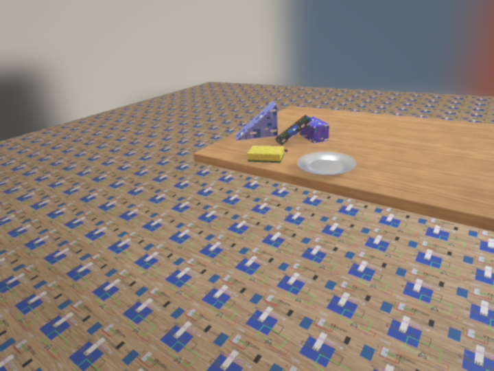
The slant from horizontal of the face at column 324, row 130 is 90 degrees.
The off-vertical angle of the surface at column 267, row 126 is 0 degrees.
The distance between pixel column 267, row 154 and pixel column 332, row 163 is 19.0 centimetres.
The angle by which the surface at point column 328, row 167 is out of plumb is 90 degrees.
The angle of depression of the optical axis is 27 degrees.
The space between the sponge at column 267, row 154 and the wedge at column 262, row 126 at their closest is 14.6 centimetres.
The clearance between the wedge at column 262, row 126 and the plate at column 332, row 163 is 23.5 centimetres.
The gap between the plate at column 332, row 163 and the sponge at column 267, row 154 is 5.3 centimetres.
